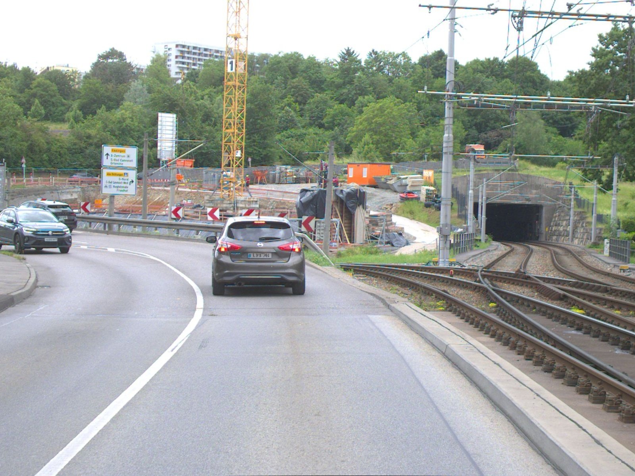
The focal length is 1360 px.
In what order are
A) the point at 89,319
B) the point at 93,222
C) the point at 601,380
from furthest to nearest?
the point at 93,222, the point at 89,319, the point at 601,380

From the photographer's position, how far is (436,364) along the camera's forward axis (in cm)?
1426

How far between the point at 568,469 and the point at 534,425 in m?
1.56

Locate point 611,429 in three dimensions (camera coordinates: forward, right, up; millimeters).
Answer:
(10455, 2267, -1464)

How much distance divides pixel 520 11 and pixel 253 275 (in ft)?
45.4

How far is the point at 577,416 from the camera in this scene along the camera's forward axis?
9.83 meters

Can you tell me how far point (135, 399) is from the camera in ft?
37.0

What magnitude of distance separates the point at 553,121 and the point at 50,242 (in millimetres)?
18860

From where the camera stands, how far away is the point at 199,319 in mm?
20096

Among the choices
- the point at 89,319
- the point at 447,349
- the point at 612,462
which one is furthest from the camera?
the point at 89,319

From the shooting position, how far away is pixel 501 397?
1135 centimetres

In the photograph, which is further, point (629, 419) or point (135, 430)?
point (629, 419)

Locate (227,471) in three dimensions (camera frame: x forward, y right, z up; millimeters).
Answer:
(8186, -542, -1392)

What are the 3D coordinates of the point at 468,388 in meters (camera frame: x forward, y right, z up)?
(12.30, 1.37, -1.35)

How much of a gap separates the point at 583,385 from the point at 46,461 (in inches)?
241

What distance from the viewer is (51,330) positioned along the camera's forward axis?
1784 centimetres

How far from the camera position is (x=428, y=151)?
56.5 meters

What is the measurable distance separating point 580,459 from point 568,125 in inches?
1703

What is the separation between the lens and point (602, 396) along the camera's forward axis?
38.9 feet

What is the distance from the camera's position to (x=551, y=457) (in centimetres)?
855

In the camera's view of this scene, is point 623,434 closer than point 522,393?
Yes

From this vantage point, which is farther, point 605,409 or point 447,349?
point 447,349

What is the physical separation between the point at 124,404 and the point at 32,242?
35172mm
